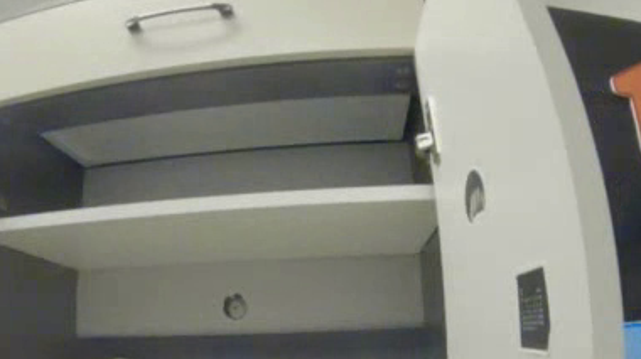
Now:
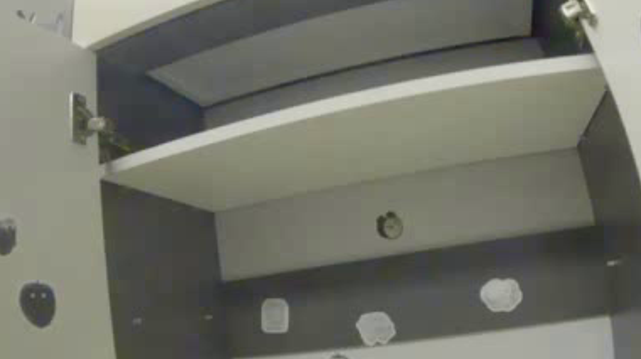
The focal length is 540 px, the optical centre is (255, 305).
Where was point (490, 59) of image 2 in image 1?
[350, 171]
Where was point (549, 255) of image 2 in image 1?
[375, 350]
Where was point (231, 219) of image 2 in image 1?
[93, 280]
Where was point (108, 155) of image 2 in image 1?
out of view
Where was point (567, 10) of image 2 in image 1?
[422, 141]
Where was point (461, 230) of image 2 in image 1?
[299, 318]
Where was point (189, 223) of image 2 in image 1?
[53, 279]
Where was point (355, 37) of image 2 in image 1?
[235, 127]
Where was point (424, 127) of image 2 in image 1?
[271, 229]
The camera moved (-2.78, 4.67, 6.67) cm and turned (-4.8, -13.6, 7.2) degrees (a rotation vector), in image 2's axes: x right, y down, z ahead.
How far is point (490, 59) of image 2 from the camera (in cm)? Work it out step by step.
Match in image 1: (350, 171)
Lens distortion: too large to triangulate
Depth by eye ≈ 62.0 cm
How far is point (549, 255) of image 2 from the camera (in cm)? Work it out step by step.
Match in image 1: (375, 350)
Lens distortion: too large to triangulate
Depth by eye ≈ 60.6 cm
